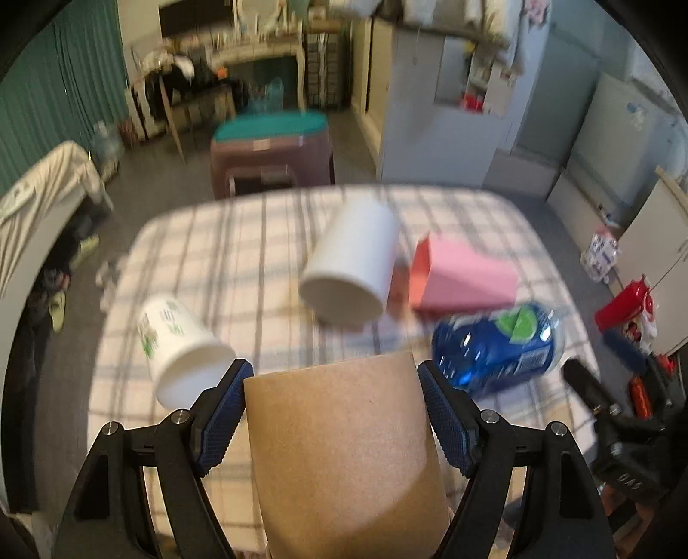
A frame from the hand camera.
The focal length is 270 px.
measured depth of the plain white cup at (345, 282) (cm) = 18.3
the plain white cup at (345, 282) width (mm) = 64
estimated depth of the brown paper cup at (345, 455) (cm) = 7.4
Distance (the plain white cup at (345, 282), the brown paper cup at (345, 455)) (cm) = 12.5
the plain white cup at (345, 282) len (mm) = 116
